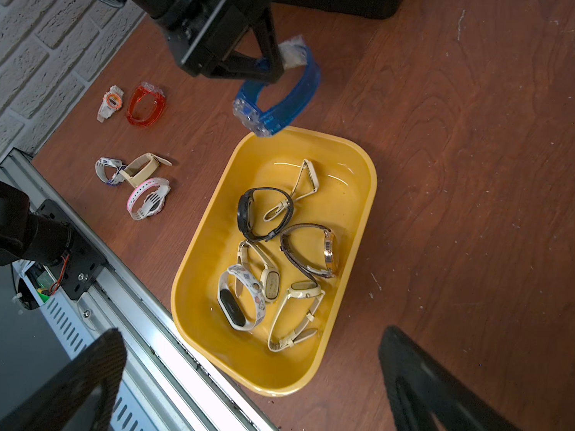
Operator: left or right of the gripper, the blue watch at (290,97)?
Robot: right
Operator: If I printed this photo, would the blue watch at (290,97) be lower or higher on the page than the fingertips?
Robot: In the photo, the blue watch at (290,97) appears higher than the fingertips.
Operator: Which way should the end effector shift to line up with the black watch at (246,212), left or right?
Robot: From what I can see, left.
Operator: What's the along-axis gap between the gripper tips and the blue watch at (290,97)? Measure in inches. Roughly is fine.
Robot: Approximately 7 in.
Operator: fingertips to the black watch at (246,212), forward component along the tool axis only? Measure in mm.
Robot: Roughly 205 mm.
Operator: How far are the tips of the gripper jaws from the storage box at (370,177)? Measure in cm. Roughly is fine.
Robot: The gap is 22 cm.
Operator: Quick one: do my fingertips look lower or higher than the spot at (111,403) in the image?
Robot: The fingertips are higher in the image.
